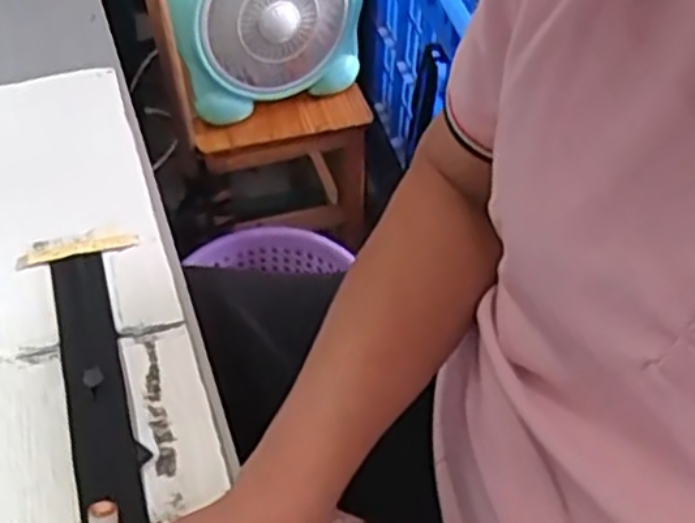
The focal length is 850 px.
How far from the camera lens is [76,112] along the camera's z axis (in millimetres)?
614

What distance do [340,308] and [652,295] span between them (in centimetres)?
18.6

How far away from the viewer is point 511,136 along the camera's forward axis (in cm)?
31.7

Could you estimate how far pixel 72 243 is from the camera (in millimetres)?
500

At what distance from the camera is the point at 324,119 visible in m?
1.076

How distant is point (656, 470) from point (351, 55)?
84.4cm

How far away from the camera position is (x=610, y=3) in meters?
0.264

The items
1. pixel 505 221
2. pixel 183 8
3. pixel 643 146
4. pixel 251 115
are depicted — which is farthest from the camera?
pixel 251 115

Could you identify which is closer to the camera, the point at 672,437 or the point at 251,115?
the point at 672,437

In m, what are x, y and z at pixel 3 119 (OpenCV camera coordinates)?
(-0.245, -0.101, 0.591)

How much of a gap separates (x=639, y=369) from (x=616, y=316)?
0.019 metres

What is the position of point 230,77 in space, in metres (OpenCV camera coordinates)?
(-0.140, -0.219, 1.007)

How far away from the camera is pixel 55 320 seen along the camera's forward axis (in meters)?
0.471

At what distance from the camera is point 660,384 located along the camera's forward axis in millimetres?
276

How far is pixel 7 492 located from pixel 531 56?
30.8cm

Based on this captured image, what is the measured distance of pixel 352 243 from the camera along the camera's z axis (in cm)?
115.8

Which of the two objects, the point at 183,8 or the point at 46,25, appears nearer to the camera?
the point at 183,8

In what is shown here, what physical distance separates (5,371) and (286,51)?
637 mm

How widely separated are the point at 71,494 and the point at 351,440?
0.139m

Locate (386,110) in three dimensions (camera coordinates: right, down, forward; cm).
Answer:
(5.9, -23.0, 129.6)

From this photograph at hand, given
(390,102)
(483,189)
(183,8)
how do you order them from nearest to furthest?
(483,189)
(183,8)
(390,102)

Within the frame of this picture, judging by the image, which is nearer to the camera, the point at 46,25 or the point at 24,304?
the point at 24,304

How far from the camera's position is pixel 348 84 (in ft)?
3.552
